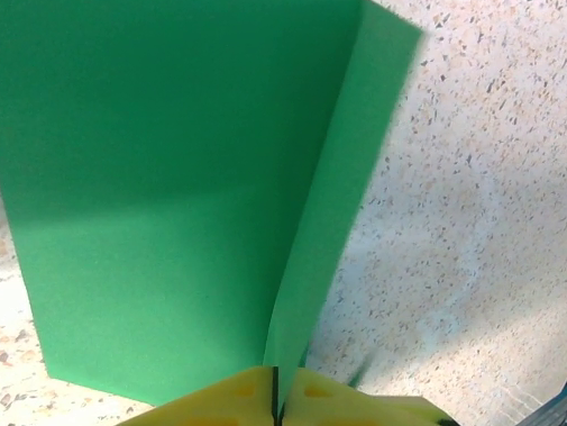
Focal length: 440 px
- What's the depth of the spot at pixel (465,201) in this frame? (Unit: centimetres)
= 22
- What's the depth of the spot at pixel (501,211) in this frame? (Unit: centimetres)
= 24
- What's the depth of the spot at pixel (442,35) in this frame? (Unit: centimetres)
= 16
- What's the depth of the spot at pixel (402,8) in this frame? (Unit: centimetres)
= 14
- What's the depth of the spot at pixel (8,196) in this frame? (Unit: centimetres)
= 9
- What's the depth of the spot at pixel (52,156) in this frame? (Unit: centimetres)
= 10
